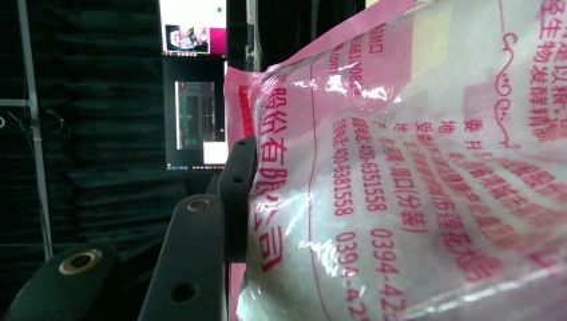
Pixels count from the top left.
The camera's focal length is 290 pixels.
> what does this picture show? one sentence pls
A close-up of a pink-printed plastic bag beside black gripper linkages, with lit screens in a dark room behind.
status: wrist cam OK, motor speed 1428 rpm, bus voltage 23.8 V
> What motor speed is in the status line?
1428 rpm
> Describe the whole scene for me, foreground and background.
A shiny plastic bag with pink Chinese print and white contents fills the right side, close to the camera, with black gripper parts at the lower left. Behind them are dark, curtain-like folds and lit screens near the top. The view looks rotated, since the printing and screens appear sideways.
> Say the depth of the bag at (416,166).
Along the camera's viewing axis, the bag at (416,166) is 8.5 cm out.
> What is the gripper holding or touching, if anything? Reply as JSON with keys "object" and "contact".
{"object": "clear plastic bag with pink print", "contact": "appears to be touching, firm grip not confirmed"}
